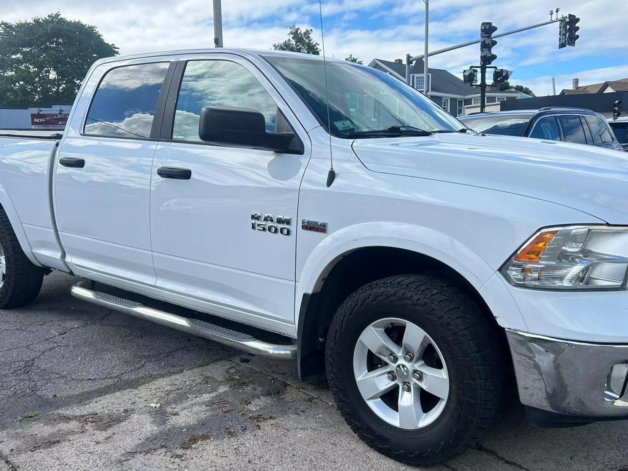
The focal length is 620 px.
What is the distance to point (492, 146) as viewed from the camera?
3.06m

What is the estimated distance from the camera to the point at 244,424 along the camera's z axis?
3.29m

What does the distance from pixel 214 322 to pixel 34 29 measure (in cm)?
5830

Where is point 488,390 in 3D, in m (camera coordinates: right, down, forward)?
(0.71, 0.63, 2.51)

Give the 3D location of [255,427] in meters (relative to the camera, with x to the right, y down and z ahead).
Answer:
(-0.30, 1.00, 3.26)

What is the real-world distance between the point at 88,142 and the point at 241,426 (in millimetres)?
2266

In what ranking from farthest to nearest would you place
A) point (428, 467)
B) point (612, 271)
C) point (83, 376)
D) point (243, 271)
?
point (83, 376)
point (243, 271)
point (428, 467)
point (612, 271)

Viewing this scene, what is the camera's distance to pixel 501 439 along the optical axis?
3.12 metres

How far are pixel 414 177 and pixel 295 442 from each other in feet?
4.73

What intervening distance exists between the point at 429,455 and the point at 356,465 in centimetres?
37

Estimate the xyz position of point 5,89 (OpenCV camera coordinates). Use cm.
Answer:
(-2529, -1199, 5174)

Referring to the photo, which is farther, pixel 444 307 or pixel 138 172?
pixel 138 172

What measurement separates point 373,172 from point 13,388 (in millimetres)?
2580

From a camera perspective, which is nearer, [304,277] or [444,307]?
[444,307]

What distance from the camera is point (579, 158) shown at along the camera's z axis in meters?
2.75

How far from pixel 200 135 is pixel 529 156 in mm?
1542

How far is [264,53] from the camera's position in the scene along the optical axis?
3613mm

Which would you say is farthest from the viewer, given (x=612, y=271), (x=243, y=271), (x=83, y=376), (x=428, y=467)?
(x=83, y=376)

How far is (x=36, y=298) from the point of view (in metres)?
5.67

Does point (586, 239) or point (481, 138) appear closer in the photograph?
point (586, 239)

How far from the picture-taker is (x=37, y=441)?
3112mm

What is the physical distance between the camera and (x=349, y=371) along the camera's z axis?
2.96 m

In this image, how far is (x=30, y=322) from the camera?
16.7 feet
